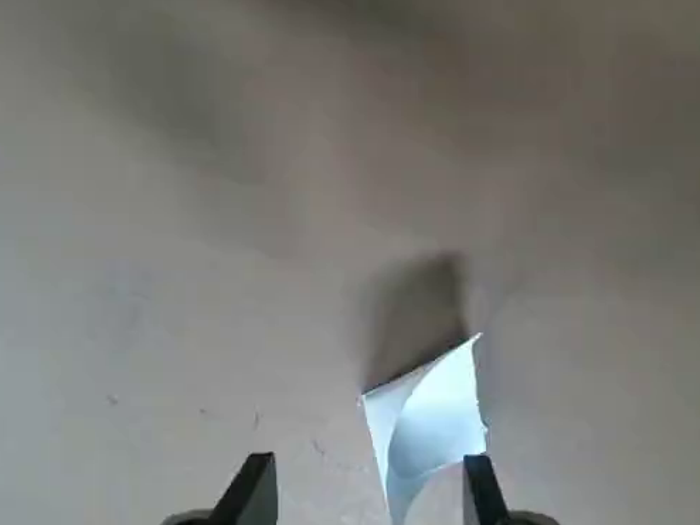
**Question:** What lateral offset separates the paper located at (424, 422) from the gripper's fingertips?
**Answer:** right by 1.7 cm

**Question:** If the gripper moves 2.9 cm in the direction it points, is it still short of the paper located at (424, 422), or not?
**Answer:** yes

